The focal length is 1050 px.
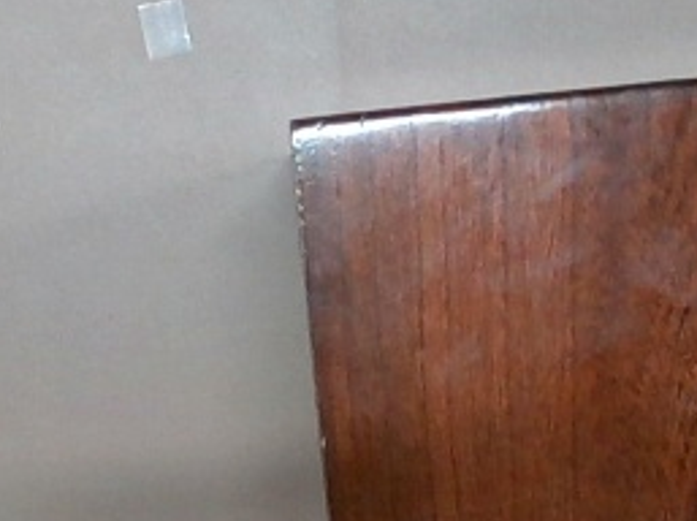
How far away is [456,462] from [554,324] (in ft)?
0.194

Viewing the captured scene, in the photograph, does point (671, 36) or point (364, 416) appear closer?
point (364, 416)

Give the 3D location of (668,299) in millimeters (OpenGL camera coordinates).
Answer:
(110, -14, -375)

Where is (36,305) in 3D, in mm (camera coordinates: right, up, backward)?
(-173, -25, -571)

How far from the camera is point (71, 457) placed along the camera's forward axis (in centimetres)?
57.5

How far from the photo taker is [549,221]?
1.218 feet

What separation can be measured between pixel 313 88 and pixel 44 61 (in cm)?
14.7

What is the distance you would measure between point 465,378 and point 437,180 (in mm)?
70

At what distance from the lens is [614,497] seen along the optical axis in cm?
37.7

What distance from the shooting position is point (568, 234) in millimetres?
372

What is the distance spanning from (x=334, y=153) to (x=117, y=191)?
0.783ft

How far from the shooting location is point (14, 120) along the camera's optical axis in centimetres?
56.6

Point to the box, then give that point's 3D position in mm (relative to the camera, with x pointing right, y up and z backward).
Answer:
[682,500], at (117, -85, -379)

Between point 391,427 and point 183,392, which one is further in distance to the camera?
point 183,392

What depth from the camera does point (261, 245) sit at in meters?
0.577

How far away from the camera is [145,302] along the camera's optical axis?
0.574m

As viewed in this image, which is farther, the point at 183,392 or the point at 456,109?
the point at 183,392

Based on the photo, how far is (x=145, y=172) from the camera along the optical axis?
22.51 inches
